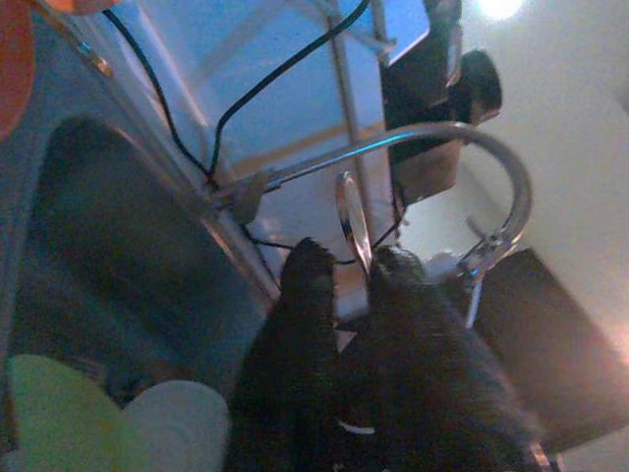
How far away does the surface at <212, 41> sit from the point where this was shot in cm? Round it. 37 centimeters
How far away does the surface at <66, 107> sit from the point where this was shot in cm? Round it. 22 centimeters
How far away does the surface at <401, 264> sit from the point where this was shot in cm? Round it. 9 centimeters
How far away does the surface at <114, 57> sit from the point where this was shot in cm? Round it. 30 centimeters
